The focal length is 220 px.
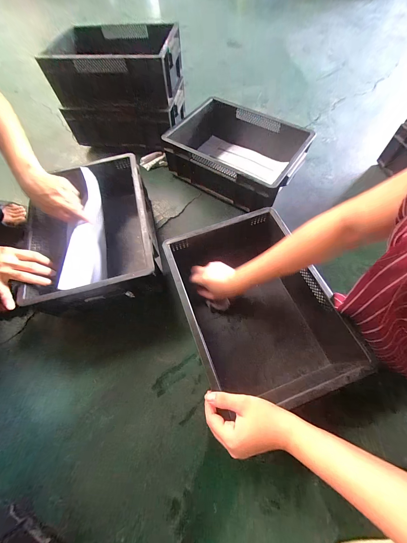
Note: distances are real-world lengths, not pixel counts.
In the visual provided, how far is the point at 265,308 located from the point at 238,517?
1.132ft

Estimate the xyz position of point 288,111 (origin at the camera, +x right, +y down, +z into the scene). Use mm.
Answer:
(316, -592, 802)

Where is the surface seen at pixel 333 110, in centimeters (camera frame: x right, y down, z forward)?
(50.1, -62.0, 83.6)

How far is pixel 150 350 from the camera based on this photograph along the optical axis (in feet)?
1.473

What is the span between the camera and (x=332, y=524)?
12.61 inches

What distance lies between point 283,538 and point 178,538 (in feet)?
0.510

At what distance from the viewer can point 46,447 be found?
0.385 metres

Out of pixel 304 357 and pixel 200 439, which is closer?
pixel 200 439

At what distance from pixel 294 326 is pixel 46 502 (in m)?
0.526

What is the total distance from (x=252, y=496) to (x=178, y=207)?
2.065 feet

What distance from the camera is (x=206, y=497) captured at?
13.49 inches

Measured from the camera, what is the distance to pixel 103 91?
567 millimetres

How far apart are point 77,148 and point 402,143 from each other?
38.36 inches

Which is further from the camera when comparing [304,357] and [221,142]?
[221,142]

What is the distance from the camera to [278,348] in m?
0.442

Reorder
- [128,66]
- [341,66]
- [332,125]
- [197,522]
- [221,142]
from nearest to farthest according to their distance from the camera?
1. [197,522]
2. [128,66]
3. [221,142]
4. [332,125]
5. [341,66]

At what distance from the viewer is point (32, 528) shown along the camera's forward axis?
1.075 ft

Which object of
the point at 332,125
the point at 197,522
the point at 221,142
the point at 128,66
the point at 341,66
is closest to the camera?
the point at 197,522

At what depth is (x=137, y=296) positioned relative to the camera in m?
0.482

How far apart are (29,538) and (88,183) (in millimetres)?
607

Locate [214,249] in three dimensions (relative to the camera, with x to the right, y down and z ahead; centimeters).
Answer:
(2.4, -5.1, 49.9)

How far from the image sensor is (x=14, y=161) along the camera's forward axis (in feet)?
1.349

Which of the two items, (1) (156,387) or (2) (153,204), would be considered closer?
(1) (156,387)
